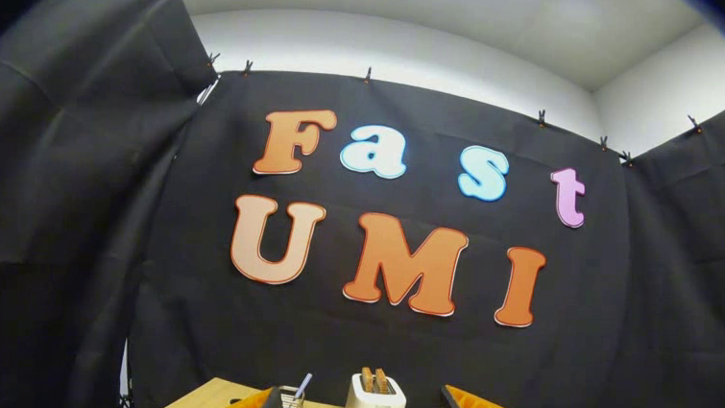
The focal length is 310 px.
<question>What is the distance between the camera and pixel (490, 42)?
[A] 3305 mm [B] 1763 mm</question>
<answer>B</answer>
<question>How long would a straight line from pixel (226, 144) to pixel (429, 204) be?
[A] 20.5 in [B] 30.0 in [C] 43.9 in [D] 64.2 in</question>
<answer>B</answer>
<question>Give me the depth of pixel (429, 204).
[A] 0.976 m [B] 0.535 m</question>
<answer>A</answer>
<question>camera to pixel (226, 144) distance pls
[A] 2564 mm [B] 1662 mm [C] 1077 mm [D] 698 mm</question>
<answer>C</answer>
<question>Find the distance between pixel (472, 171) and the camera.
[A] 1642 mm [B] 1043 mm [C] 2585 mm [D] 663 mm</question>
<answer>B</answer>
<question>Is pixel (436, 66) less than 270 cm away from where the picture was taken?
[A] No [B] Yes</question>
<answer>B</answer>
